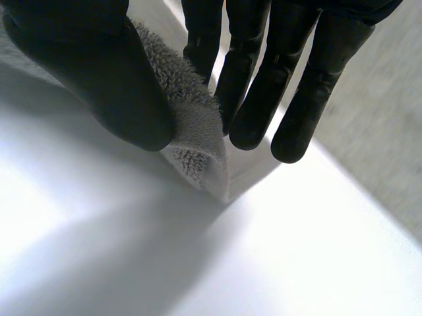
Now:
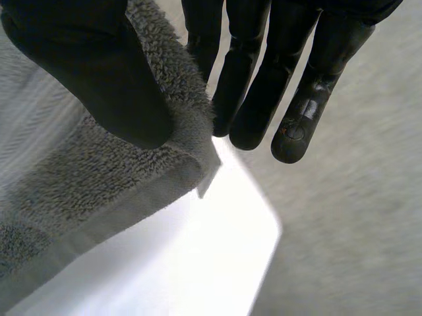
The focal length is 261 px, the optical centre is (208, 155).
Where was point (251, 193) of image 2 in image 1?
[414, 252]
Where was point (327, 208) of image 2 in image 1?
out of view
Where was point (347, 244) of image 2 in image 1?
out of view
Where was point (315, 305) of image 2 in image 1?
out of view
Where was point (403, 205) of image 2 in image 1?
out of view
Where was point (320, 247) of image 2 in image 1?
out of view
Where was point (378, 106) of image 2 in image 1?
out of view
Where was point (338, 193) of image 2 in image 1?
out of view
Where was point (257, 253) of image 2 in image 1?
out of view
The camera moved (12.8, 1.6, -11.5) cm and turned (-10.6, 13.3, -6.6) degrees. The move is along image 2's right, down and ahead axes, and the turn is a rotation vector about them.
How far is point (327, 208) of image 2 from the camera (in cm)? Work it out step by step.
Match in image 1: out of view, so can't triangulate
Depth ≈ 67.3 cm
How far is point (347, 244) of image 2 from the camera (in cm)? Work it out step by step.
Match in image 1: out of view, so can't triangulate
Depth ≈ 67.7 cm
